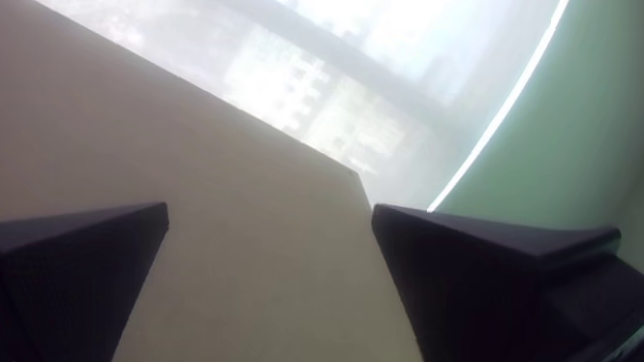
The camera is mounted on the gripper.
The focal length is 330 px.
closer to camera: pixel (206, 346) or pixel (149, 182)?
[A] pixel (149, 182)
[B] pixel (206, 346)
[B]
Does the camera see pixel (498, 112) from a shorter distance than pixel (331, 211)?
[A] No
[B] Yes
[A]
How far does pixel (124, 181) lie from the point of view of this shot?
[A] 16.0 in
[B] 41.7 in
[C] 25.8 in
[D] 9.9 in
[D]
Do you think pixel (123, 58) or pixel (299, 292) is closer to the camera?
[A] pixel (123, 58)
[B] pixel (299, 292)
[B]
So how far is pixel (124, 181) from pixel (149, 182)?
1.0 in
